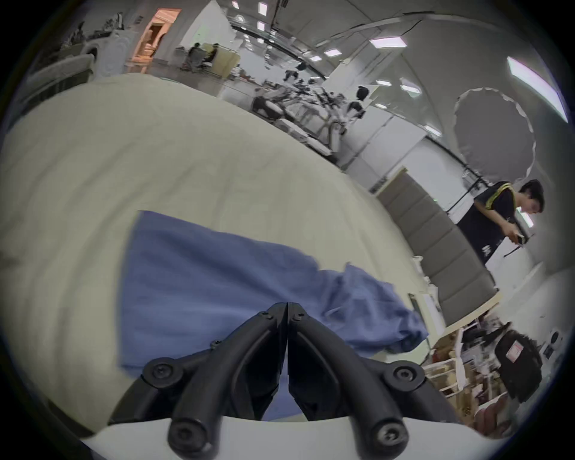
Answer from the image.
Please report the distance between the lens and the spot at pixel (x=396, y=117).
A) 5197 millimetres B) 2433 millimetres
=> B
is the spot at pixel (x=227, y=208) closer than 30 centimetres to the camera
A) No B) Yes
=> B
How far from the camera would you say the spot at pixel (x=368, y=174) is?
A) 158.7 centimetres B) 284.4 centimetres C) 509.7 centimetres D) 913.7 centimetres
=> B
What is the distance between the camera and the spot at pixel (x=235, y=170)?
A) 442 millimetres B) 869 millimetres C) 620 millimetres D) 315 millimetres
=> D
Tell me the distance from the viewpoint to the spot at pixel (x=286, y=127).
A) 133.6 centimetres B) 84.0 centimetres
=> A
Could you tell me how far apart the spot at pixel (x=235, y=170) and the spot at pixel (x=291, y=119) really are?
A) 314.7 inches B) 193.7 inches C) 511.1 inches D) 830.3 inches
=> B
